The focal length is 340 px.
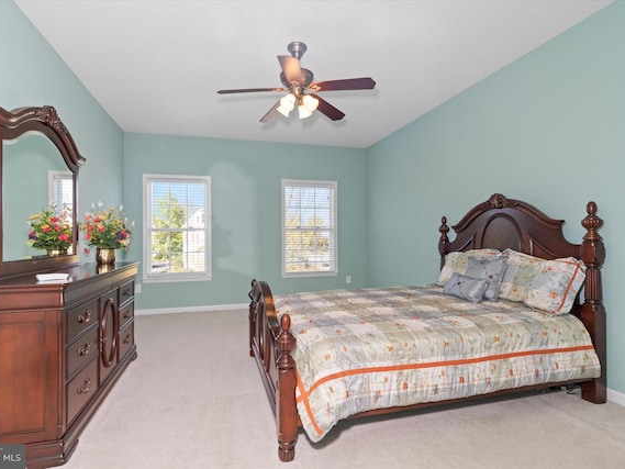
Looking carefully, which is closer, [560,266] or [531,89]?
[560,266]

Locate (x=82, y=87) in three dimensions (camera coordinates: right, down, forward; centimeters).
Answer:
(-248, -159, 358)

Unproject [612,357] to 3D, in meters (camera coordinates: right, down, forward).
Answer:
(2.23, 0.91, 2.61)

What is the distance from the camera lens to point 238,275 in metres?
5.71

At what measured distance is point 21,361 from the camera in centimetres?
178

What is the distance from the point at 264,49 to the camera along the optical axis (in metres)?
2.99

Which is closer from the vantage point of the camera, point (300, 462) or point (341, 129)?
point (300, 462)

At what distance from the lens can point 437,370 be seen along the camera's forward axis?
2.11 meters

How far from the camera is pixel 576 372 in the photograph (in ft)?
7.98

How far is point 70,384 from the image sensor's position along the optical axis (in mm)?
1974

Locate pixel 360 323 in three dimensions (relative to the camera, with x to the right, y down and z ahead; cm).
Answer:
(32, 60, 230)

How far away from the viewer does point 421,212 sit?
15.8ft

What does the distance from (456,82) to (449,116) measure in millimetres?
516

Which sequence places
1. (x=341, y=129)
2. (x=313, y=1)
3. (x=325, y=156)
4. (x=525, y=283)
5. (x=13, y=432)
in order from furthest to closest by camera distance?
(x=325, y=156) > (x=341, y=129) > (x=525, y=283) > (x=313, y=1) > (x=13, y=432)

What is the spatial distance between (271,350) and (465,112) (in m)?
3.44

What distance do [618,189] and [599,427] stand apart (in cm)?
165

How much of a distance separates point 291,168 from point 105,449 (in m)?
4.76

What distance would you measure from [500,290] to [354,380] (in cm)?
178

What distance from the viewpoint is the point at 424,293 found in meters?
3.34

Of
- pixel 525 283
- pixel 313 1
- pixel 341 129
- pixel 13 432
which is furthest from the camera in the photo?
pixel 341 129

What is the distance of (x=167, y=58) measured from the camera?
10.3 feet

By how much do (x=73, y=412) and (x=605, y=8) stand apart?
4.61 m

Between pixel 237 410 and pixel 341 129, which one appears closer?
pixel 237 410
